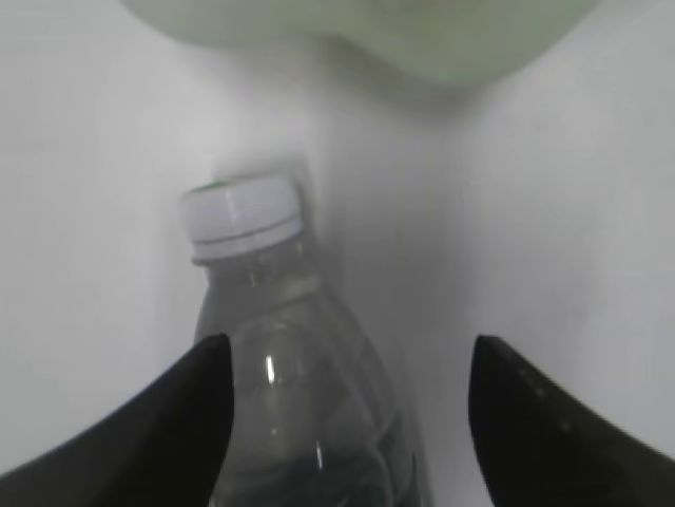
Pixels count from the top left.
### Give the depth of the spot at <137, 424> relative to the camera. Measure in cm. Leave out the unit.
8.1

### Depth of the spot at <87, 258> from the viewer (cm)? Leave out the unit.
16.9

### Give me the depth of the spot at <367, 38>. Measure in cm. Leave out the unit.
15.9

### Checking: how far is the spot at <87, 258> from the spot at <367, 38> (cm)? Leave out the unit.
11.3

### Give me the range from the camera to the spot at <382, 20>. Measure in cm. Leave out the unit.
15.9

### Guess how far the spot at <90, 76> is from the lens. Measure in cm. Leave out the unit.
15.7

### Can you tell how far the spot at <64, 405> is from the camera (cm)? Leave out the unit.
17.9

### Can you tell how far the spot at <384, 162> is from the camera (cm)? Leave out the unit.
16.8

